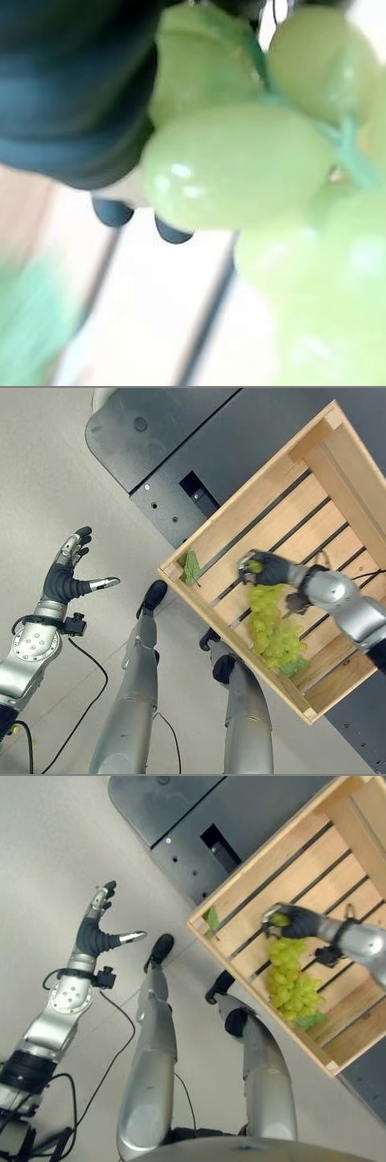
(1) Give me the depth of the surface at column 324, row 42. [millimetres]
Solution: 93 mm.
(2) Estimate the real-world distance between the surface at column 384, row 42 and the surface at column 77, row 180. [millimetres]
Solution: 146 mm.
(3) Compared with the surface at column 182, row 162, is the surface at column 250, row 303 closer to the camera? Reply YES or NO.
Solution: NO.
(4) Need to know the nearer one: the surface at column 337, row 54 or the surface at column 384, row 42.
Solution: The surface at column 337, row 54.
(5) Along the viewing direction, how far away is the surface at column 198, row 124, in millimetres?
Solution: 81 mm.
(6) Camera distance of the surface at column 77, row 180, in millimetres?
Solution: 76 mm.
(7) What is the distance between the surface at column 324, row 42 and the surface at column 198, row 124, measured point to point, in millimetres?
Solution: 38 mm.
